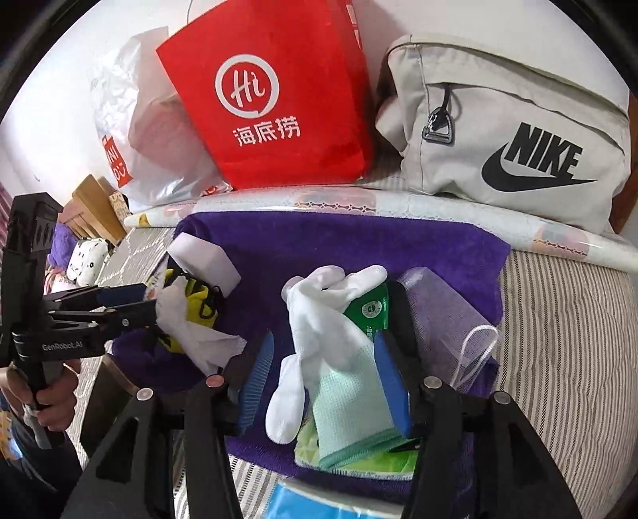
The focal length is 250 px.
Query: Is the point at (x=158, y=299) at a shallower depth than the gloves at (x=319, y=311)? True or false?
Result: False.
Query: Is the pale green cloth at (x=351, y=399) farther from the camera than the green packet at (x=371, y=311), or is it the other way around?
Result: green packet
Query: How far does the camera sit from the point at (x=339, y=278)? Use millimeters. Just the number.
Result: 184
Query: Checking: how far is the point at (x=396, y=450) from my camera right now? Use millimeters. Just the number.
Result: 100
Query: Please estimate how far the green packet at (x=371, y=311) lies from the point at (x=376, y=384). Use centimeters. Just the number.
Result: 7.1
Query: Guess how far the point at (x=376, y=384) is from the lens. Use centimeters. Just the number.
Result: 11.9
